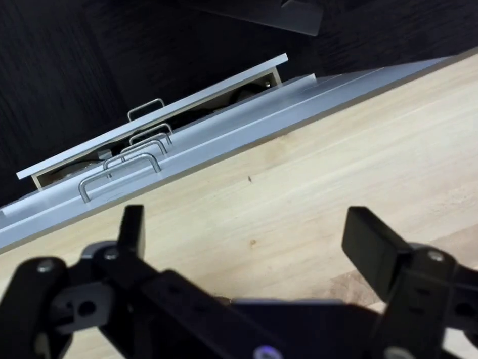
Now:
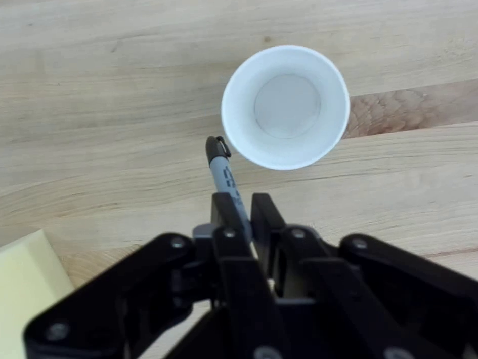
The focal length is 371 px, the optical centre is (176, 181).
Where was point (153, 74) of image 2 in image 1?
hidden
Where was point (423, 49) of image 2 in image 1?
[417, 209]
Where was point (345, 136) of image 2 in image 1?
hidden
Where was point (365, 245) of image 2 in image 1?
on the gripper
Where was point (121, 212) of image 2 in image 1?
out of view
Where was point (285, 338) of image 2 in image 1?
on the gripper
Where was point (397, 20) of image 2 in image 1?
[381, 190]
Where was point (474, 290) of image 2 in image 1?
on the gripper
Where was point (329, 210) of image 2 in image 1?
out of view
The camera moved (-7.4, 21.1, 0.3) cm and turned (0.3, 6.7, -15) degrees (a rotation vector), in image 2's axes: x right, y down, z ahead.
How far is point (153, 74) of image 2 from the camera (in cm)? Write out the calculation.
Match in image 1: hidden, so can't triangulate
Depth ≈ 36.4 cm
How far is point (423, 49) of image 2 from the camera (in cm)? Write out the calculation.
Match in image 1: (417, 209)
Lens distortion: small
With the camera's turn undone = (417, 209) rotated by (-0.3, -6.7, 15) degrees = (346, 261)
Parallax in y = 261 - 49 = 212 px
Pixels from centre = 261 - 181 = 80 px
Depth = (focal length * move down - pixels from centre * move ahead) / parallax = (371 * 21.1 - 80 * 0.3) / 212 = (7828.1 - 24) / 212 = 7804.1 / 212 = 36.8 cm
